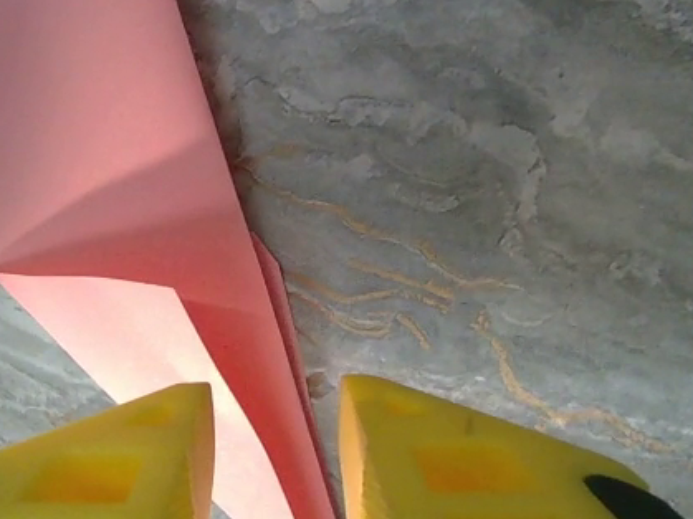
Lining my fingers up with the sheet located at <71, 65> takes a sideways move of 5 centimetres left.
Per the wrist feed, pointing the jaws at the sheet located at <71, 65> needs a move up.
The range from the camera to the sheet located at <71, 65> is 16 centimetres.
